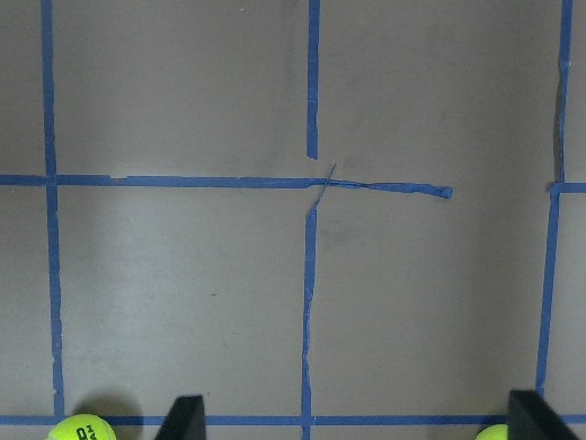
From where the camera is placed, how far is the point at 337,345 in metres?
0.52

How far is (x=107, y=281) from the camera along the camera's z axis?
509 millimetres

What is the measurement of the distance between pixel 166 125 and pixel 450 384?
37.7cm

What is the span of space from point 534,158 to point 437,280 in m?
0.15

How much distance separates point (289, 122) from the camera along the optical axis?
491 millimetres

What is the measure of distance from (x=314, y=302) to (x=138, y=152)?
22.0 cm

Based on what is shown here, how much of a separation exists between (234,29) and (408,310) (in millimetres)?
314

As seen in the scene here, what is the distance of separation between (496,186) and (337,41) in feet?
0.67

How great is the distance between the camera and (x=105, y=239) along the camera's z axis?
1.655ft

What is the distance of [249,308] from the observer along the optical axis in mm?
513

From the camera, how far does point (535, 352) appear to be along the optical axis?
520 mm

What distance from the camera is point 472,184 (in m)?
0.50

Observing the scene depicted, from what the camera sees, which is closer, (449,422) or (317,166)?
(317,166)

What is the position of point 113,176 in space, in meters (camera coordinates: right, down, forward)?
(-0.168, -0.041, 0.497)

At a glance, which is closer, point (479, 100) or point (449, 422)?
point (479, 100)

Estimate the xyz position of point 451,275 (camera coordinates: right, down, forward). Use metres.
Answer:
(0.156, 0.055, 0.510)

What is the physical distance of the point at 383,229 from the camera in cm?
50.4

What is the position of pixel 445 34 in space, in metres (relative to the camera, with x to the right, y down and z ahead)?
(0.142, -0.173, 0.481)

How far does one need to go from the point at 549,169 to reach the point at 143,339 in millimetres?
427

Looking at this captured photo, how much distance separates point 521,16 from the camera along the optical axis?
0.48 m

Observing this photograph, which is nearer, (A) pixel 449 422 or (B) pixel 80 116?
(B) pixel 80 116
